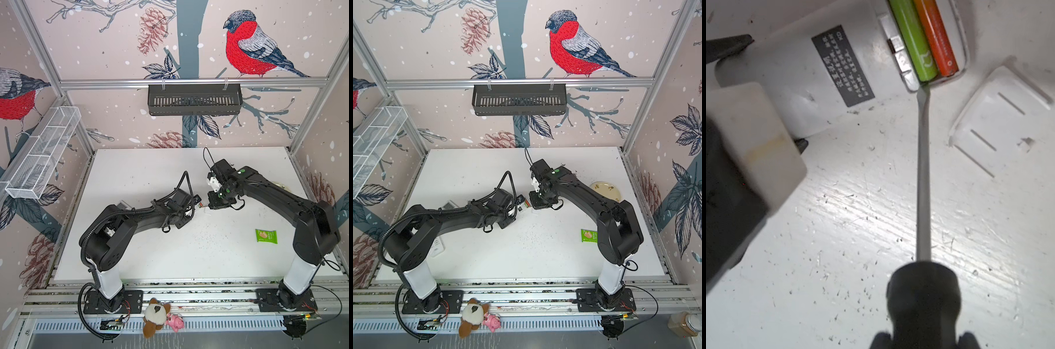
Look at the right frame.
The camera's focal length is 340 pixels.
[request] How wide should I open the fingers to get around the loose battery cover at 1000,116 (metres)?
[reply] Roughly 0.040m.
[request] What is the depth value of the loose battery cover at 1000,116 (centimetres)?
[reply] It's roughly 17.6cm from the lens.
